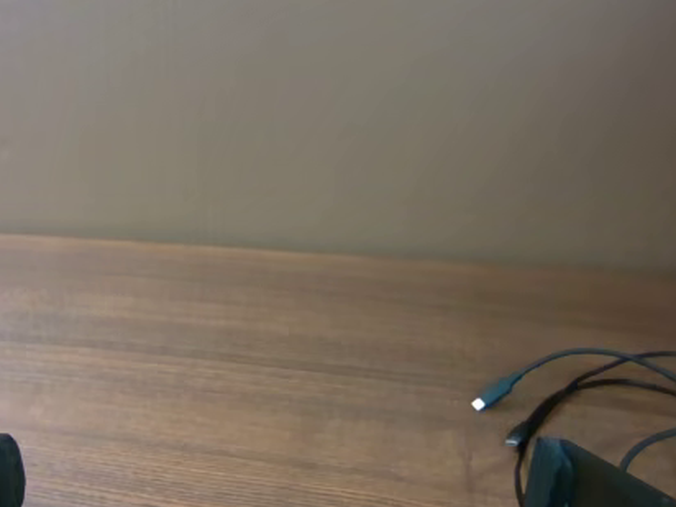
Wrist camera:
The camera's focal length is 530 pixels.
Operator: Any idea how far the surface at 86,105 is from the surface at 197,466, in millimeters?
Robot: Approx. 457 millimeters.
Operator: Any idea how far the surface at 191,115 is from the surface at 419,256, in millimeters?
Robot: Approx. 313 millimeters.
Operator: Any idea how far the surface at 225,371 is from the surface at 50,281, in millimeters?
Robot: Approx. 258 millimeters.
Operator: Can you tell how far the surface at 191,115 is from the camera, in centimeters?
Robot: Approx. 59.7 centimeters.
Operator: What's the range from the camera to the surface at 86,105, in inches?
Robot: Approx. 23.5 inches.
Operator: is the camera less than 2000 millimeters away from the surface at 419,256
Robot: Yes.
